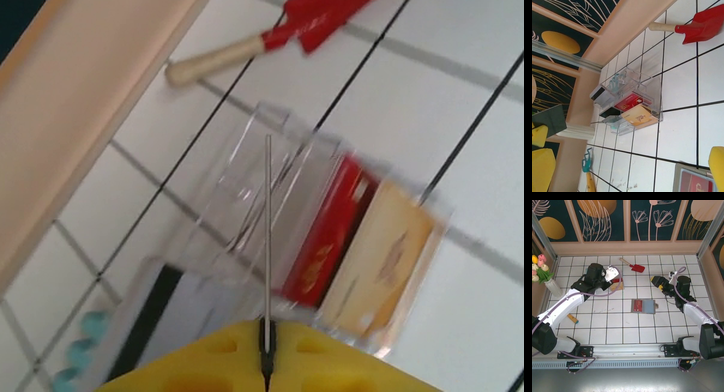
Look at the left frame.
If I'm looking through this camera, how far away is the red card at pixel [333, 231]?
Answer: 26.8cm.
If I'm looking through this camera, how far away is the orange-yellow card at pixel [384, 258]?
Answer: 27.5cm.
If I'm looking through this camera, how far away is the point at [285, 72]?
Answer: 39.7cm.
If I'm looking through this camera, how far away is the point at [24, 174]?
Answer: 47.9cm.
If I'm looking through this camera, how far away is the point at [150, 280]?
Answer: 25.4cm.
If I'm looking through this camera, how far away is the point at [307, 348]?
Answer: 8.0cm.
